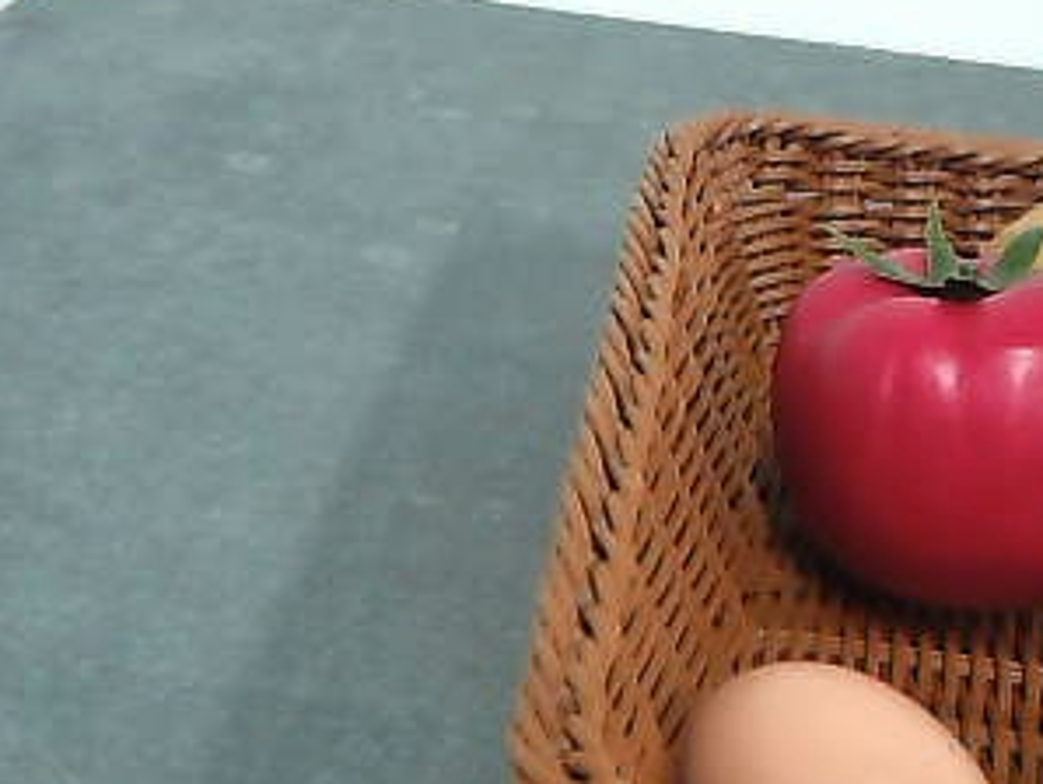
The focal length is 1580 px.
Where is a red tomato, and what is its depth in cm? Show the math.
Pixel: (985, 453)
Endpoints: (980, 607), (990, 295)
Size in the image = √((990 − 980)² + (607 − 295)²) = 312 px
Real size ≈ 6.4 cm
Depth = focal length × real size / size in the image = 1580 × 6.4 / 312 = 32.4 cm
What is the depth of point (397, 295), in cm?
46.2
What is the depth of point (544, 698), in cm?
22.8
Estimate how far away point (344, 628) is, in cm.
33.1
